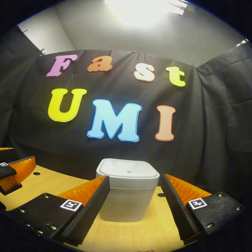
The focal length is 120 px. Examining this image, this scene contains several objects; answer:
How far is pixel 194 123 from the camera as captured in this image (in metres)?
0.794

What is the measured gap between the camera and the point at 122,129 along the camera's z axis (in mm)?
754

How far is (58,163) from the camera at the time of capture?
668 millimetres

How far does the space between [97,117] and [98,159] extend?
32.0 cm

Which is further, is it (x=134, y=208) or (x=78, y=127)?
(x=78, y=127)

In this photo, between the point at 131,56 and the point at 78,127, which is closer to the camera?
the point at 78,127

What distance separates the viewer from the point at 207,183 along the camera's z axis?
585 millimetres

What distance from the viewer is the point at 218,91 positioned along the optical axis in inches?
26.02

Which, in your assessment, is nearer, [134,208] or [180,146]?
[134,208]

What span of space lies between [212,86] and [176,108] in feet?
1.524

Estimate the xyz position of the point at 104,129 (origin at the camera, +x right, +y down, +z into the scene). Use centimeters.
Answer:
(-14.3, 2.8, 74.6)

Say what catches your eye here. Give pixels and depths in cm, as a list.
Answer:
- garbage bin [128,190]: 25.7 cm

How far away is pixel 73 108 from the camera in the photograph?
0.742 metres

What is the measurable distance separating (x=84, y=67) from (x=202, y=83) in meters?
1.124

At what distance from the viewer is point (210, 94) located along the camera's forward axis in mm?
746

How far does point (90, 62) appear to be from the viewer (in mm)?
822

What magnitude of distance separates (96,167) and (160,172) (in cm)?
46.7

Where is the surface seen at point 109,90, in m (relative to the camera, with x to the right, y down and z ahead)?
(-0.126, -0.305, 0.799)
